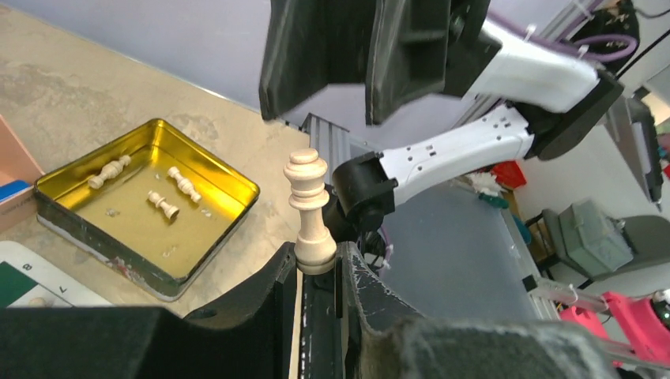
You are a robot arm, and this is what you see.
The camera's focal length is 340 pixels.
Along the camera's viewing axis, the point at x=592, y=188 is 223 centimeters out.
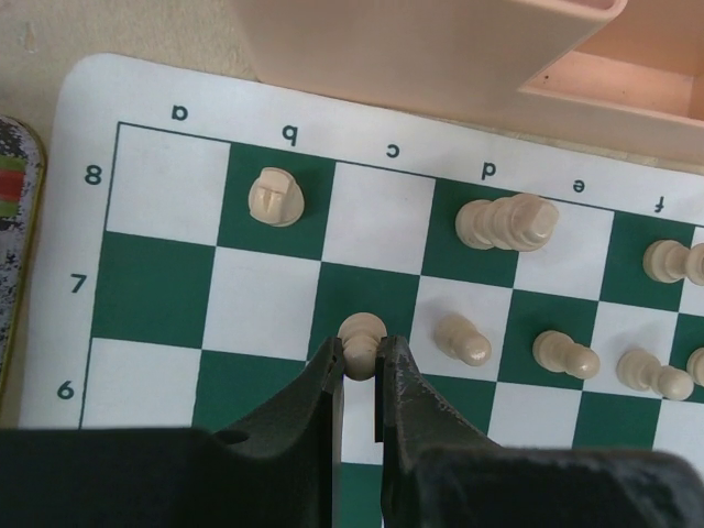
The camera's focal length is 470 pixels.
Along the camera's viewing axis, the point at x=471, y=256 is 18 centimeters out.
